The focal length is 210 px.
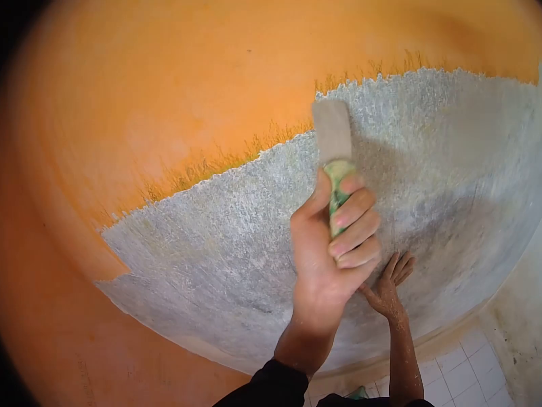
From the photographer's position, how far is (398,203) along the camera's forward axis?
0.30 metres

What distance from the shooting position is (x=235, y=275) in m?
0.38

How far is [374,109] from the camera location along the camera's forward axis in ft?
0.72

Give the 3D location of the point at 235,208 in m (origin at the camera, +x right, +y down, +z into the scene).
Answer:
(-0.050, 0.007, 0.294)

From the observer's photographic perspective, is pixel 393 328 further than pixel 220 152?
Yes

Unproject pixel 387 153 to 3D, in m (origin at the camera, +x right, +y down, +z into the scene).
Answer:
(0.161, -0.071, 0.253)

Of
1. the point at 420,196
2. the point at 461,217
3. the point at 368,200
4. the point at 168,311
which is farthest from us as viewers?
the point at 168,311

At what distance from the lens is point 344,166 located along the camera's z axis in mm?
197

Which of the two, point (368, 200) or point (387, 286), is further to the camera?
point (387, 286)

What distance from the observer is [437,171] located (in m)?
0.27

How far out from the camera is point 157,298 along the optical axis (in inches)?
16.96

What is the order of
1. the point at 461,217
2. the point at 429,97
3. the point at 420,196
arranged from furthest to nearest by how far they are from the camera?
the point at 461,217, the point at 420,196, the point at 429,97

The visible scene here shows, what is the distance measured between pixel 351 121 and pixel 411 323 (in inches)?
36.61

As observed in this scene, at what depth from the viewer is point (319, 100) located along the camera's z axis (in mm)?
217

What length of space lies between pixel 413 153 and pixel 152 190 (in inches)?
15.27

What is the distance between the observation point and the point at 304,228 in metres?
0.18

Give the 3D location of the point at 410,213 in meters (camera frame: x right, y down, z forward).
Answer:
(0.247, 0.016, 0.312)

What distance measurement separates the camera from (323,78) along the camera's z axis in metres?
0.20

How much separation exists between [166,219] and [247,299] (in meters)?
0.25

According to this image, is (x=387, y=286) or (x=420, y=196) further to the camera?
(x=387, y=286)

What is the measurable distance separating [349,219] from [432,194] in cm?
25.1

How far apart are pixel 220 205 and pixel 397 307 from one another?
418 millimetres

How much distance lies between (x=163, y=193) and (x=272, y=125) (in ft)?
0.58
